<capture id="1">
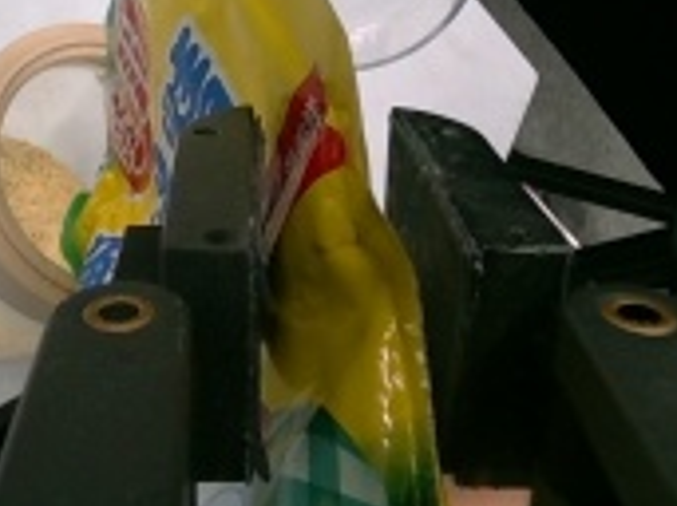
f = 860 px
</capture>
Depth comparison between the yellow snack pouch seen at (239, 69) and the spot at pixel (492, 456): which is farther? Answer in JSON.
{"value": "yellow snack pouch seen at (239, 69)"}
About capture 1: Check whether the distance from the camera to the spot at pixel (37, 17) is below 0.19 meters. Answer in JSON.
{"value": false}
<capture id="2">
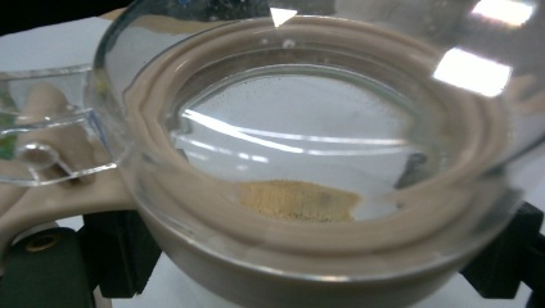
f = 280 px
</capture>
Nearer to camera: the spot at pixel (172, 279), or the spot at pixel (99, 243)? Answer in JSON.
{"value": "spot at pixel (99, 243)"}
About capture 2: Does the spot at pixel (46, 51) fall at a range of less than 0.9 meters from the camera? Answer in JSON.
{"value": true}
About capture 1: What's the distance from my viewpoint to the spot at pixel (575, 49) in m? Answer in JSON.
{"value_m": 1.472}
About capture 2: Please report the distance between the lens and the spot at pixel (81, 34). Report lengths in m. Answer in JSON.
{"value_m": 0.397}
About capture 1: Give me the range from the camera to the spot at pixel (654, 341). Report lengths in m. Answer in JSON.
{"value_m": 0.075}
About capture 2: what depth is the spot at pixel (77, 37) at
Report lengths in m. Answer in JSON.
{"value_m": 0.388}
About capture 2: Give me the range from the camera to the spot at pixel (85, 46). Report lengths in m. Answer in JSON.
{"value_m": 0.364}
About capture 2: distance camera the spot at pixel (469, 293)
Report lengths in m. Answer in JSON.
{"value_m": 0.102}
